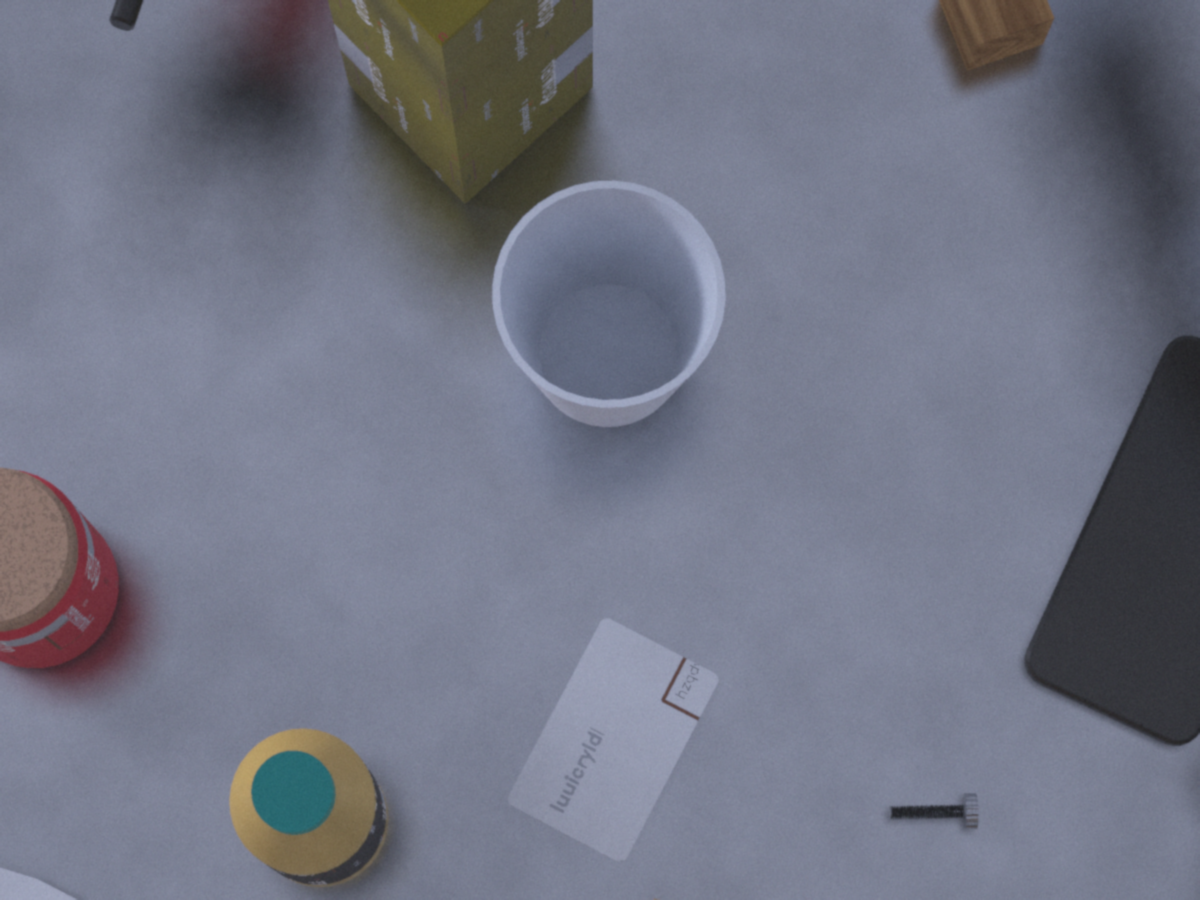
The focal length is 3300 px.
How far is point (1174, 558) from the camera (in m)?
1.35
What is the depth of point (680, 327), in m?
1.35
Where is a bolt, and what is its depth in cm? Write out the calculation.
Pixel: (941, 811)
Edge pixels: (889, 811), (977, 811)
Apparent span = 977 - 889 = 88 px
True span ≈ 3.5 cm
Distance from the camera = focal length · true span / apparent span = 3300 · 3.5 / 88 = 131.2 cm
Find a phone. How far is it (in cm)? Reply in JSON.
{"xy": [1137, 572], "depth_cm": 134.5}
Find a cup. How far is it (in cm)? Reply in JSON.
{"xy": [608, 299], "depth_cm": 137.1}
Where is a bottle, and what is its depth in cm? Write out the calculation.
Pixel: (309, 807)
Edge pixels: (259, 858), (360, 758)
Apparent span = √((360 - 259)² + (858 - 758)²) = 142 px
True span ≈ 5.3 cm
Distance from the camera = focal length · true span / apparent span = 3300 · 5.3 / 142 = 123.2 cm
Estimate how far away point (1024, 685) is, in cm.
134.4
